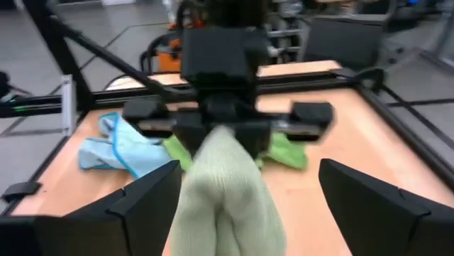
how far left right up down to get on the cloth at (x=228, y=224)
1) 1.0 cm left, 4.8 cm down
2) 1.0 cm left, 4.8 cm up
1

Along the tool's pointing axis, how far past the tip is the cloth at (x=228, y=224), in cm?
1.6 cm

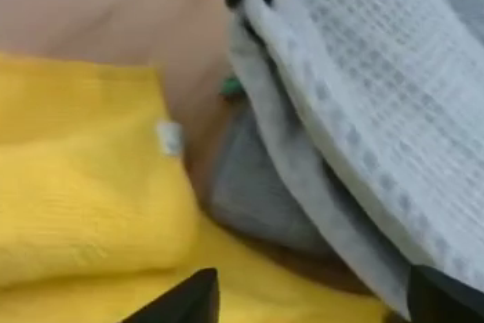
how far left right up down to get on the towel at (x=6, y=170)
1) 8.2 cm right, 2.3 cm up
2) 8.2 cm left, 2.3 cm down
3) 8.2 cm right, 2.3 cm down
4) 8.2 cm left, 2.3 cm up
4

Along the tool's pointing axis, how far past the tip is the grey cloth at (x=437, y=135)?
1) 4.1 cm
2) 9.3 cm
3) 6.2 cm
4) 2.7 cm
2

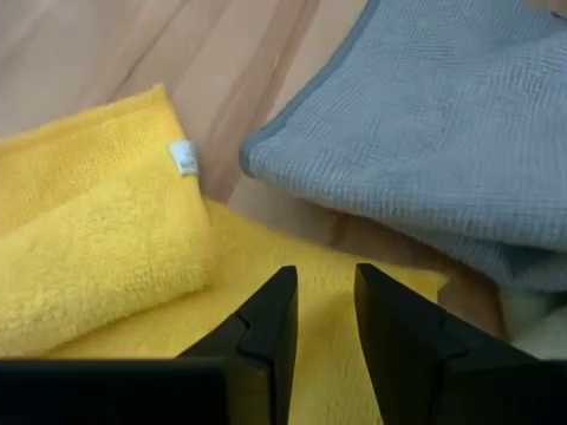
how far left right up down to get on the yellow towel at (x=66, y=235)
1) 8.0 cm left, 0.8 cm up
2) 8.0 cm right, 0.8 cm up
1

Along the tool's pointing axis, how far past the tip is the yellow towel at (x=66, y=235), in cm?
1.3 cm

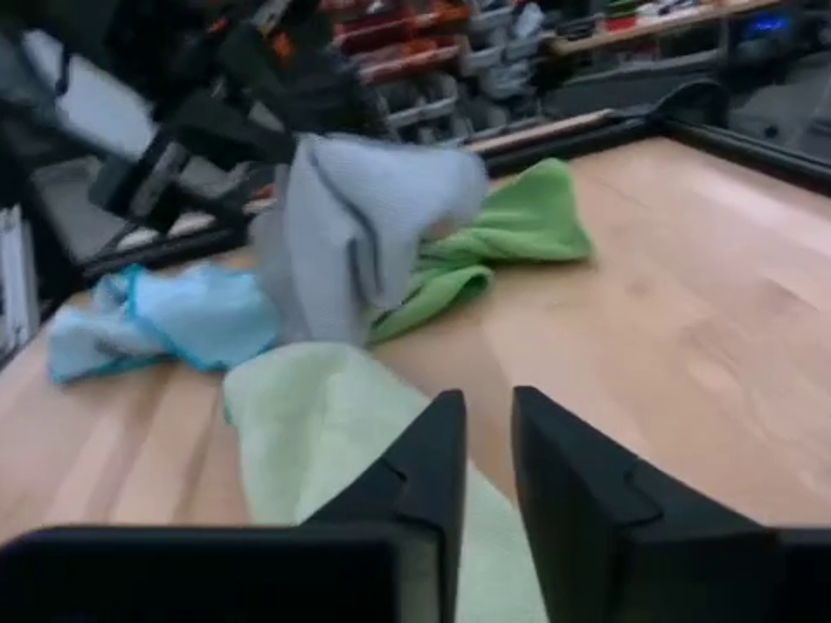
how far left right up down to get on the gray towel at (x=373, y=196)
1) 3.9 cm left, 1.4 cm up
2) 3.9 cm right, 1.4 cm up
1

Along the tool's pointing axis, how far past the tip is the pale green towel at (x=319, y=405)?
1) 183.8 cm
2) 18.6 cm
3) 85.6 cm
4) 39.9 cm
2

